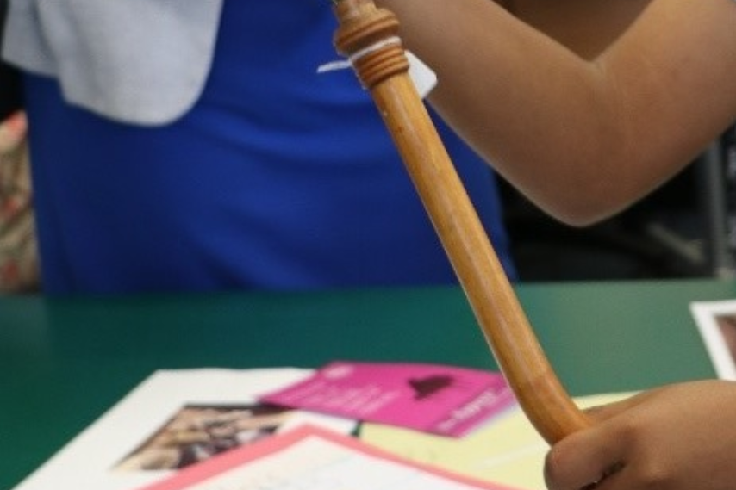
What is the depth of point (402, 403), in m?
1.377
